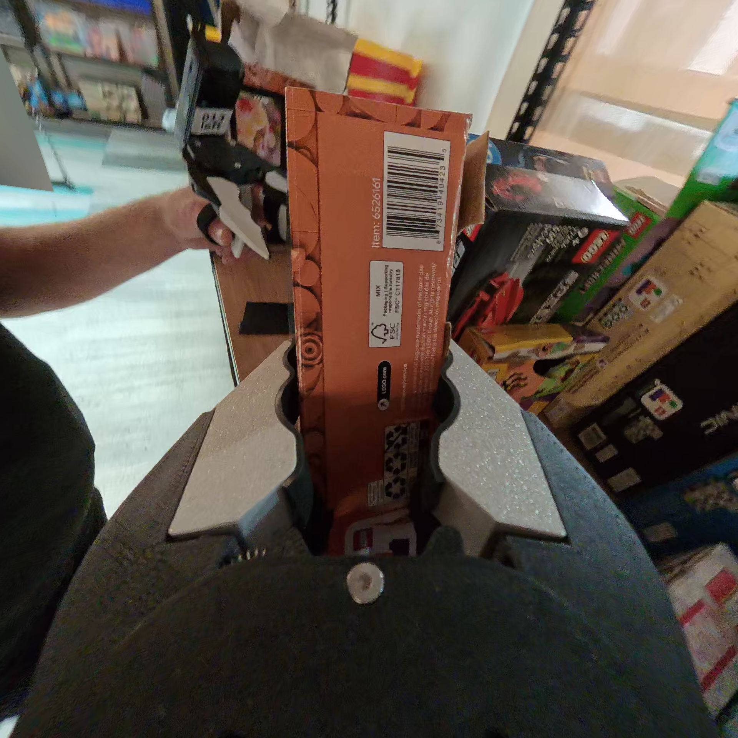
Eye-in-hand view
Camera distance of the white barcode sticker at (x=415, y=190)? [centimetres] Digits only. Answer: 9.4
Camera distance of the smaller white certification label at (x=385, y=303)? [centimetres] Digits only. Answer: 10.2
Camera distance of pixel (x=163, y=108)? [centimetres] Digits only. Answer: 427.6
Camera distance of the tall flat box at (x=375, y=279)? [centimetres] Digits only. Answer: 9.9
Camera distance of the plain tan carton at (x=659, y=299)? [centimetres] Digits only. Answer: 31.0
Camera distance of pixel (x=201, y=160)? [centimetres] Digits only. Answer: 30.4
